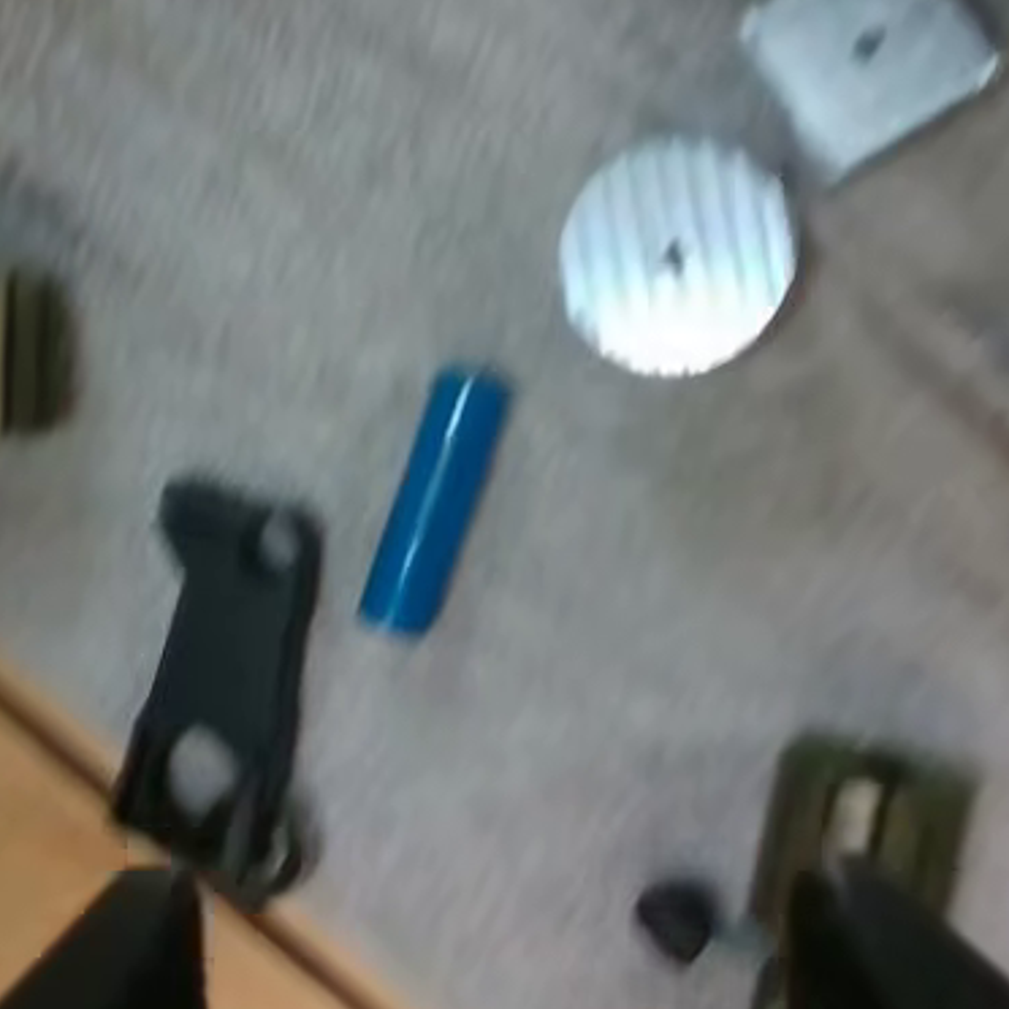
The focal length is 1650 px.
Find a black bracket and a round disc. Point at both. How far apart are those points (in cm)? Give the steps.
Black bracket: pixel (221, 703), depth ≈ 40.1 cm
Round disc: pixel (679, 248), depth ≈ 34.9 cm
Difference across the image ≈ 14.5 cm
Depth difference = 40.1 - 34.9 = 5.2 cm
Straight-line distance = √(difference across the image² + depth difference²) = √(14.5² + 5.2²) = 15.4 cm
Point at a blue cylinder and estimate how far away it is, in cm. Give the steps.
Location: (446, 478)
Edge pixels: (392, 631), (480, 369)
Span in pixels = √((480 - 392)² + (631 - 369)²) = 276 px
True span ≈ 6.5 cm
Distance from the camera = focal length · true span / span in pixels = 1650 · 6.5 / 276 = 38.9 cm
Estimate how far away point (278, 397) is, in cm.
40.5
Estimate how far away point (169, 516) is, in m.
0.403
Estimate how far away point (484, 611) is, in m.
0.395
